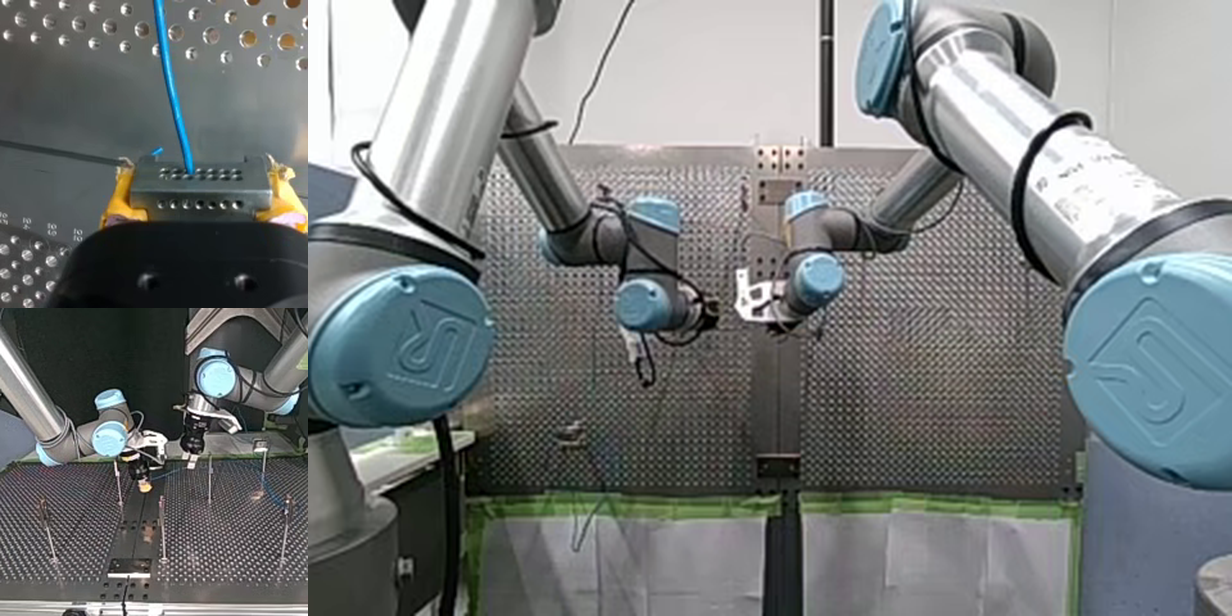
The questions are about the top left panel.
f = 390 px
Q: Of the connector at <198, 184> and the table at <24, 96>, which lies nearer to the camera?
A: connector
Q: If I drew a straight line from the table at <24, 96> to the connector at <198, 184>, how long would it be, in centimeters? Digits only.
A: 17.9
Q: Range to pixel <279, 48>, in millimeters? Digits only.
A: 197
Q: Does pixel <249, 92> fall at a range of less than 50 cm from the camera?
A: yes
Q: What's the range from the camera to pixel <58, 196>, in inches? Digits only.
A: 10.6
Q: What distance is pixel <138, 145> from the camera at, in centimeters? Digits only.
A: 23.9
